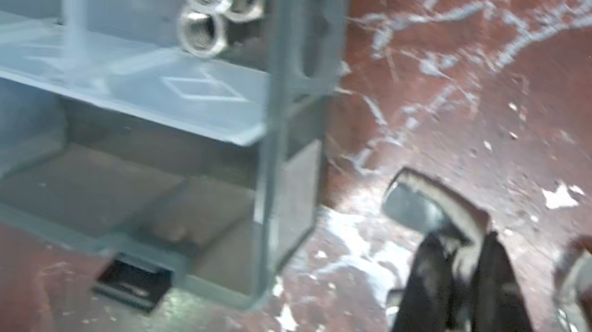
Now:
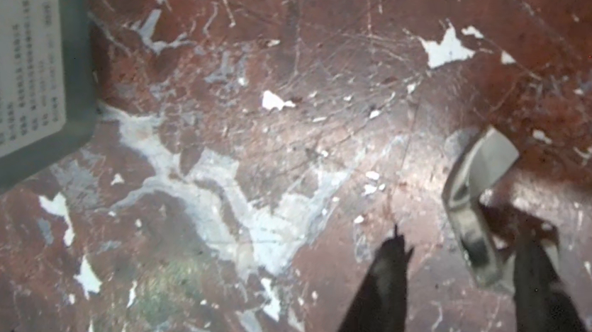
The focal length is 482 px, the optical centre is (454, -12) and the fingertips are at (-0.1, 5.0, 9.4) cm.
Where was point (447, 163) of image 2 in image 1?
[554, 269]
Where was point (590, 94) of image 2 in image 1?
out of view
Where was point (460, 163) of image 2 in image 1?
[566, 271]
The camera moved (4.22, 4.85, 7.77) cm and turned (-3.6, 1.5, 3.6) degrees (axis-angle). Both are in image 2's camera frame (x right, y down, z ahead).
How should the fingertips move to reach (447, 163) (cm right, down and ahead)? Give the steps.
Same point in image 1: (554, 269)
Lens distortion: small
Corrected for the turn = (554, 269) rotated by (3.6, -1.5, -3.6) degrees = (554, 222)
Shift in x = 554 − 447 = 107 px
Pixels from centre = 554 − 454 = 100 px
Depth = (focal length × move right − pixels from centre × move ahead) ÷ shift = (482 × 4.22 − 100 × 7.77) ÷ 107 = (2034.04 − 777) ÷ 107 = 1257.04 ÷ 107 = 11.7 cm
Right of the camera ≈ -0.2 cm
Down from the camera ≈ 4.0 cm
Offset = (right, down, depth) − fingertips = (-0.2, 4.0, 11.7) − (-0.1, 5.0, 9.4) = (-0.1, -1.0, 2.3) cm
Between the fingers? no
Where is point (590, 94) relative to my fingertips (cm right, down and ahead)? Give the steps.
Same point in image 1: out of view, so can't triangulate
Depth by eye ≈ 11.0 cm
Right of the camera = (x − centre x) × depth ÷ focal length = (590 − 454) × 11.0 ÷ 482 = 3.1 cm
Down from the camera = (y − centre y) × depth ÷ focal length = (94 − (-12)) × 11.0 ÷ 482 = 2.4 cm
Offset = (right, down, depth) − fingertips = (3.1, 2.4, 11.0) − (-0.1, 5.0, 9.4) = (3.2, -2.6, 1.6) cm
Between the fingers? no
